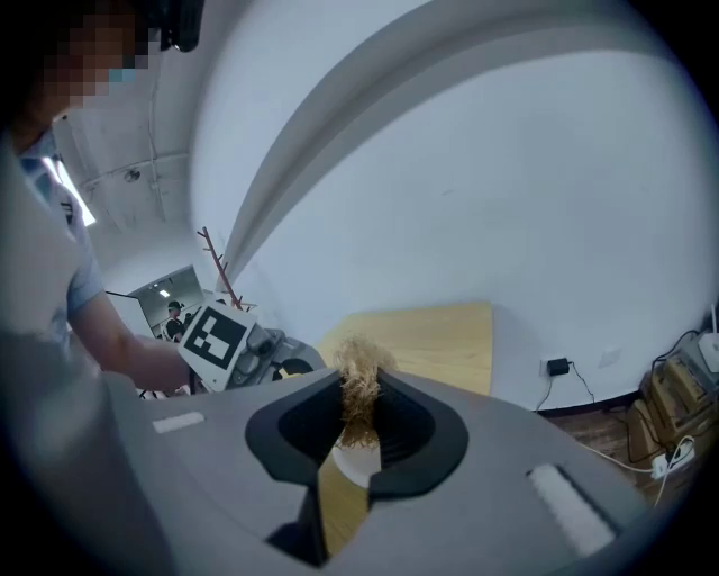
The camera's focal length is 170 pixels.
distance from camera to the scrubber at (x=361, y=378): 0.09 m.
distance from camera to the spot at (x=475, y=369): 0.25 m.
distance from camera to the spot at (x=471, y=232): 0.41 m.
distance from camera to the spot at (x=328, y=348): 0.57 m.
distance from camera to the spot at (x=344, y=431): 0.09 m.
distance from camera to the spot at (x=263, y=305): 1.53 m.
